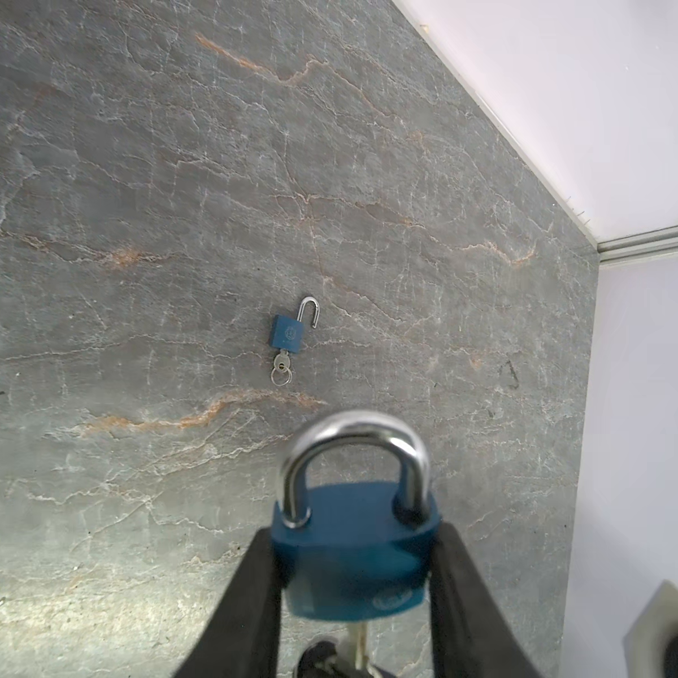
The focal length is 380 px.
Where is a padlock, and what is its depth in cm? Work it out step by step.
Position in the image: (352, 533)
Edges: (335, 414), (372, 618)
Size in pixels = √((372 - 335)² + (618 - 414)²) = 207 px
Physical size ≈ 4.5 cm
Distance from the camera = focal length · physical size / size in pixels = 380 · 4.5 / 207 = 8.3 cm
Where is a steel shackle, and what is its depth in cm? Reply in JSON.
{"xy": [352, 427], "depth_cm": 7.5}
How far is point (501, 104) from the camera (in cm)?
51.9
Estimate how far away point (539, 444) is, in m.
0.548
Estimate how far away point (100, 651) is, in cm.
23.3
